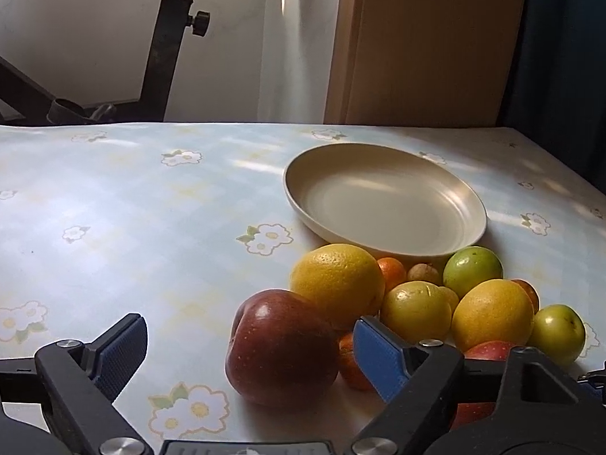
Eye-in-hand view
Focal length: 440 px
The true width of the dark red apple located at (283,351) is 5.9 cm.
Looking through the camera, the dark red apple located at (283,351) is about 21.0 cm away.
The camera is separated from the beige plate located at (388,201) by 41.3 cm.
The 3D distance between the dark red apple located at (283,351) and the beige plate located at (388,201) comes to 25.1 cm.
